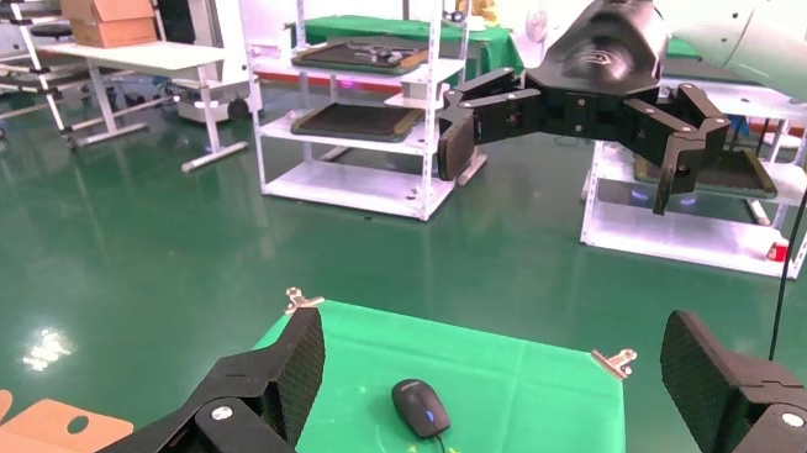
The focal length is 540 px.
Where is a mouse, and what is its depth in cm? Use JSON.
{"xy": [417, 403], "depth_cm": 73.3}
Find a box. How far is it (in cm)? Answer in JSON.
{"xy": [111, 20], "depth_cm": 316.2}
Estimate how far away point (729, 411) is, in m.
0.121
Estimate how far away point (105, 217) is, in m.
2.659
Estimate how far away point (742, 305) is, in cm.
228.8
